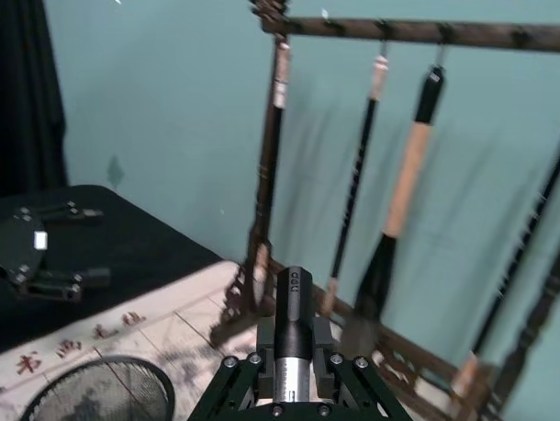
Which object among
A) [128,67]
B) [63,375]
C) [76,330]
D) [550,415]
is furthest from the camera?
[128,67]

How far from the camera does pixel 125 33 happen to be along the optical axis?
622 mm

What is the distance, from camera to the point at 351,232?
43.1 centimetres

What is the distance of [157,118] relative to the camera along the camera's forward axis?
0.621 m

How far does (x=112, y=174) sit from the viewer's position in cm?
77.2

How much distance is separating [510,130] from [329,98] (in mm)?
183

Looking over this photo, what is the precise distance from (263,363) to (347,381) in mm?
33

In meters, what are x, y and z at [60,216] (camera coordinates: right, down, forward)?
(-0.216, 0.006, 0.351)

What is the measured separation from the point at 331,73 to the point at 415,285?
0.250 m

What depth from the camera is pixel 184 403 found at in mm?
333

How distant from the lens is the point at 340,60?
39.0 centimetres

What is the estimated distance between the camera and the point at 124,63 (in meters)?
0.646

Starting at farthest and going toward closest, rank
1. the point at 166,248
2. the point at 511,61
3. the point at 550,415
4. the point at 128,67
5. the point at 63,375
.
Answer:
1. the point at 128,67
2. the point at 166,248
3. the point at 550,415
4. the point at 511,61
5. the point at 63,375

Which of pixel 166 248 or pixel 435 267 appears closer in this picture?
pixel 435 267

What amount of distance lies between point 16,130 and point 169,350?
714 millimetres

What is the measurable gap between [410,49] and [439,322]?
0.917 feet

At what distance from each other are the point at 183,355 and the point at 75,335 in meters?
0.124

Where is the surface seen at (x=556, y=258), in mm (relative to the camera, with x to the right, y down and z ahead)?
(162, 28, 212)

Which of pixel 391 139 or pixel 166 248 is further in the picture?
pixel 166 248

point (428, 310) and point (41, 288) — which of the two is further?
point (428, 310)

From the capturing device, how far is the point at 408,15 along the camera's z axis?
339mm

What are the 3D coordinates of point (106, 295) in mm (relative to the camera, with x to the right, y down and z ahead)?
(-224, 110, 462)

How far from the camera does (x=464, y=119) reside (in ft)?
1.073
